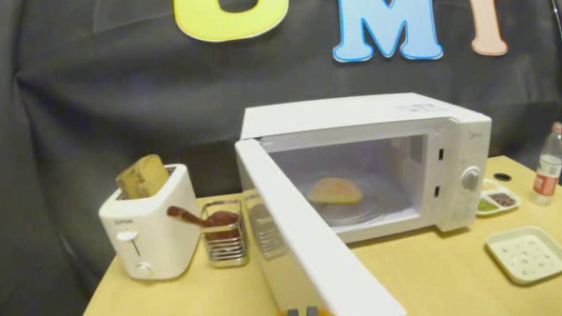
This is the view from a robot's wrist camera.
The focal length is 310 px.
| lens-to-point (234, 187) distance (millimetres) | 830 |
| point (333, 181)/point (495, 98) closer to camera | point (333, 181) |
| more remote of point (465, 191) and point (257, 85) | point (257, 85) |
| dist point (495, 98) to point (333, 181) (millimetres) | 719 |
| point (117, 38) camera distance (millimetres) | 659 |
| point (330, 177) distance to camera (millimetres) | 672 |
